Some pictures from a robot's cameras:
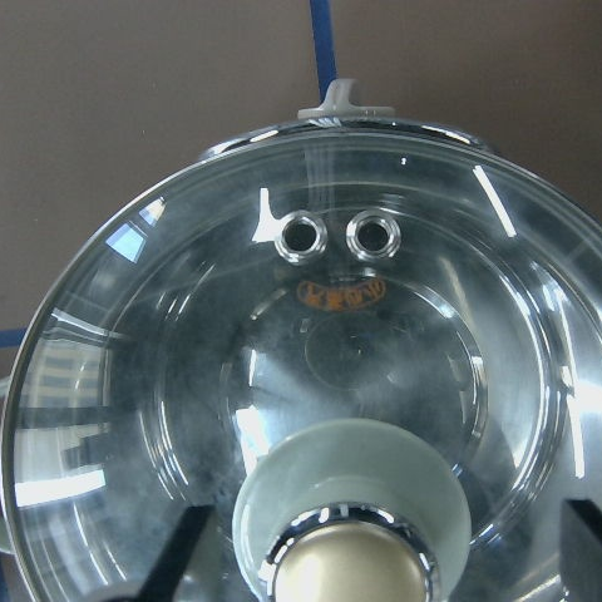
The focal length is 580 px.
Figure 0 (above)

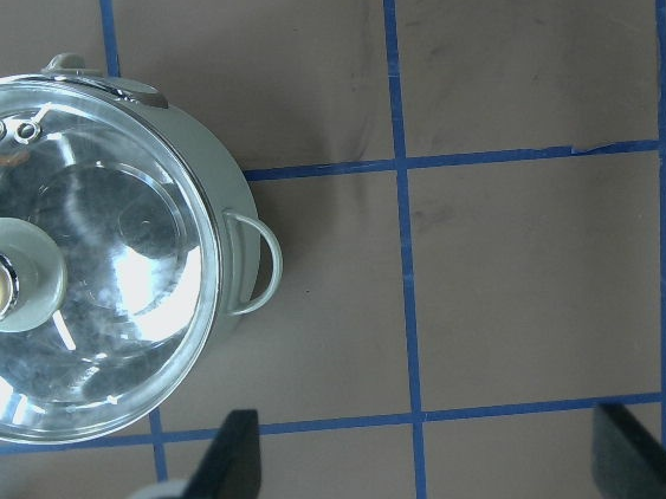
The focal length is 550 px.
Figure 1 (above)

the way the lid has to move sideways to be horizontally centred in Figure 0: left.
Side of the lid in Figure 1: left.
